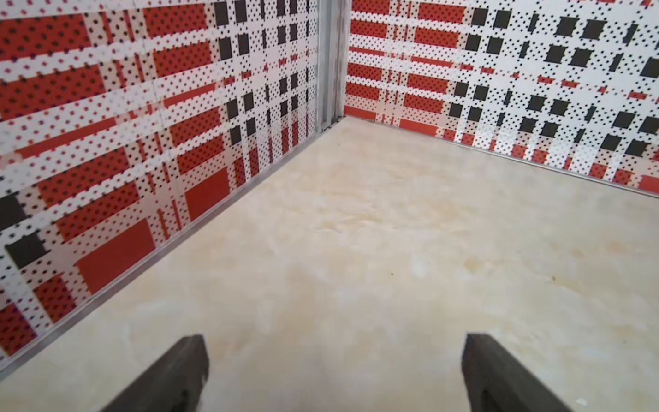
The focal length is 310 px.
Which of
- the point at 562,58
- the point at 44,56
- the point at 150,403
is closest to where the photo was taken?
the point at 150,403

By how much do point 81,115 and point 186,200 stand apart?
144 millimetres

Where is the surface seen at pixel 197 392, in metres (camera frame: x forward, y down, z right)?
(0.098, 0.051, -0.039)

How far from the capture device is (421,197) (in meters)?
0.37

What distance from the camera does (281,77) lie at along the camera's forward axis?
44.9cm

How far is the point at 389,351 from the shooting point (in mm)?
231

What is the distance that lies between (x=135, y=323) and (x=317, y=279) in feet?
0.46

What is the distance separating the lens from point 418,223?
33.7cm

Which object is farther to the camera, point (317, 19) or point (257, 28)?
point (317, 19)

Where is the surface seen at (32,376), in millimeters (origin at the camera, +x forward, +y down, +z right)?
(210, 100, -190)

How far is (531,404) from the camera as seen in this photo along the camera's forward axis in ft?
0.23

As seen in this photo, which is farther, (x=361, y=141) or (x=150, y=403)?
(x=361, y=141)

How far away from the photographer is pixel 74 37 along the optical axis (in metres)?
0.22

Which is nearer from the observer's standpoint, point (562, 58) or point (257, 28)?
point (257, 28)

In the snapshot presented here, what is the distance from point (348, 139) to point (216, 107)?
0.20m

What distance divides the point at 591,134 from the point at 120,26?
0.60 m

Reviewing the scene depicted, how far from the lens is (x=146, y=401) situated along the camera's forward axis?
0.07m

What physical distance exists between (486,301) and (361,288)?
0.342ft

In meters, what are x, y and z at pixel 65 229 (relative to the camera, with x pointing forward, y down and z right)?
(0.260, 0.017, -0.218)

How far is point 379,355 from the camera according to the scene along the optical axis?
0.23 metres

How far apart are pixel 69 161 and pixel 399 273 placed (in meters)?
0.28

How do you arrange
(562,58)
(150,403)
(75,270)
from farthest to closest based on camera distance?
(562,58) → (75,270) → (150,403)

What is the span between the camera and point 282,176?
0.40 m
